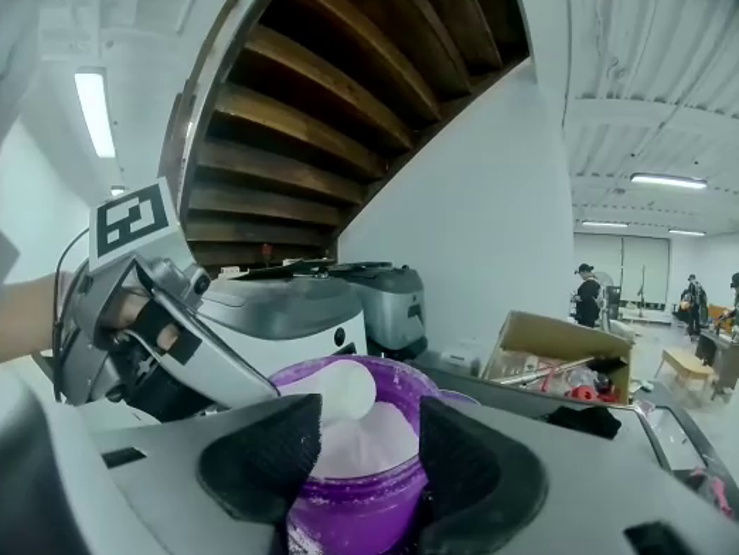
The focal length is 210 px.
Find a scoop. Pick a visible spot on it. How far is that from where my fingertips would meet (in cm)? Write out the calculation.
Where the fingertips would meet: at (355, 393), depth ≈ 10.7 cm
Scoop: at (347, 390), depth ≈ 15.5 cm
Forward = object depth − fingertip depth = 15.5 − 10.7 = 4.8 cm
Right of the fingertips ≈ -0.9 cm
Down from the fingertips ≈ 2.1 cm
Distance = √(forward² + right² + down²) = √(4.8² + (-0.9)² + 2.1²) = 5.3 cm
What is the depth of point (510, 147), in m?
1.014
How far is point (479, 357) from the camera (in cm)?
99.0
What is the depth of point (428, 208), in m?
1.393
